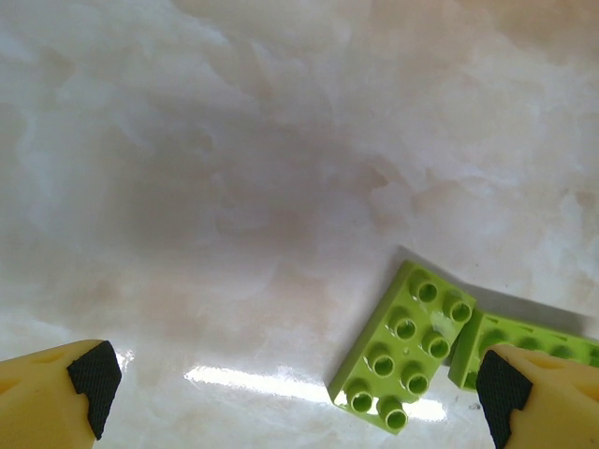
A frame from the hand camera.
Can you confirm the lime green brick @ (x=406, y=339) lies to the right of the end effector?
yes
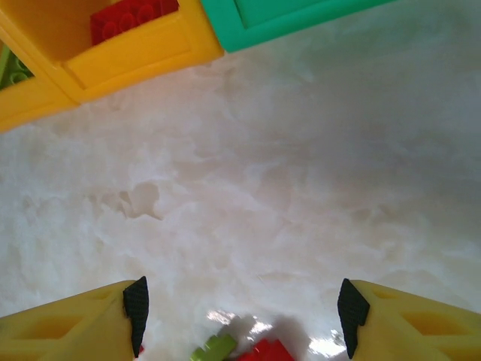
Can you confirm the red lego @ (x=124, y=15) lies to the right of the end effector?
no
